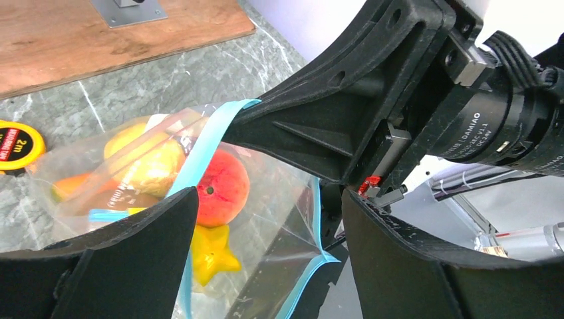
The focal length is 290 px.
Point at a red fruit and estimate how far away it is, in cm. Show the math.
Pixel: (223, 186)
Edge pixels: (204, 226), (239, 160)
Span in pixels = √((239 - 204)² + (226 - 160)²) = 75 px
Physical span ≈ 7.2 cm
Distance from the camera = focal length × physical span / span in pixels = 290 × 7.2 / 75 = 27.8 cm
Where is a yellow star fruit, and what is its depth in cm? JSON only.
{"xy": [209, 256], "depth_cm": 25.6}
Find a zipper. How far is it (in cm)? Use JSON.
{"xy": [206, 149], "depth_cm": 15.3}
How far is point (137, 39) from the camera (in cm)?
43.7
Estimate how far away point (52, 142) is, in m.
0.340
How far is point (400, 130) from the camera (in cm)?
13.5
